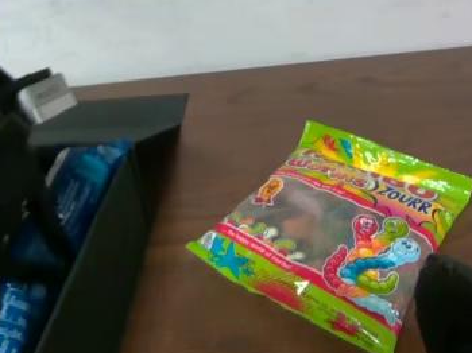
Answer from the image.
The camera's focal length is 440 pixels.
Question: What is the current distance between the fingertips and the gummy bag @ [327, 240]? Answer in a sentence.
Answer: Right now, the gummy bag @ [327, 240] is 0.215 m from the gripper tips.

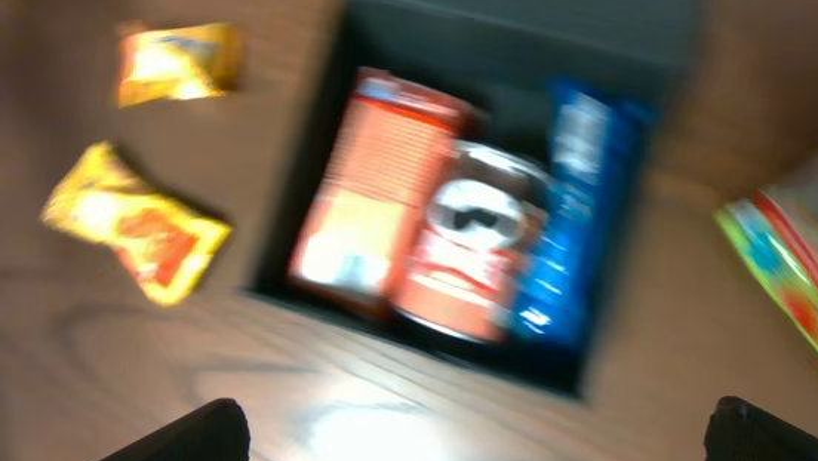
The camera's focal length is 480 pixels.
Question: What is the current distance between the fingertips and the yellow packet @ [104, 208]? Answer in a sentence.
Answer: Right now, the yellow packet @ [104, 208] is 0.358 m from the gripper tips.

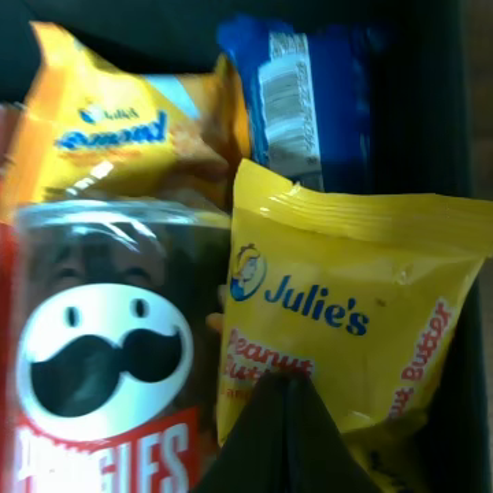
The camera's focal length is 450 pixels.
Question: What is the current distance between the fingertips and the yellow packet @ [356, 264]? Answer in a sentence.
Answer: Right now, the yellow packet @ [356, 264] is 0.035 m from the gripper tips.

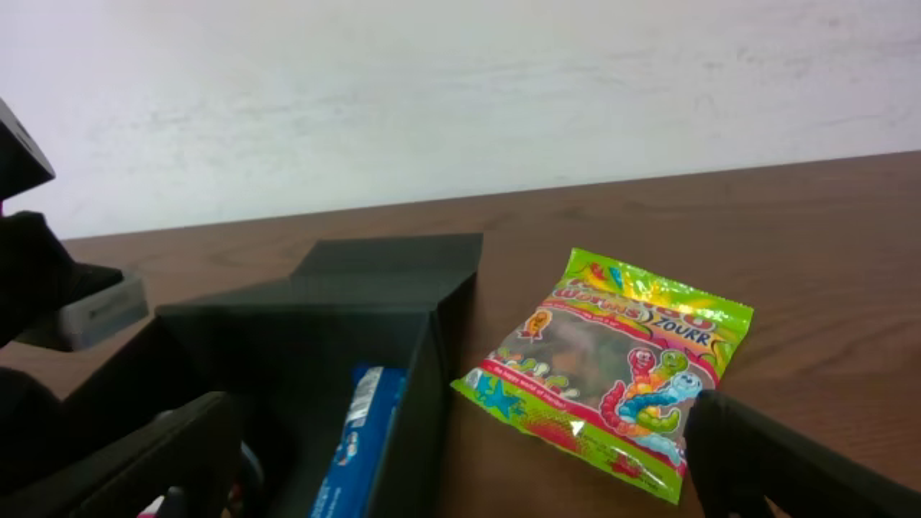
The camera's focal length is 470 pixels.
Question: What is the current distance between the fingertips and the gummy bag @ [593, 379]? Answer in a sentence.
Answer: Right now, the gummy bag @ [593, 379] is 0.213 m from the gripper tips.

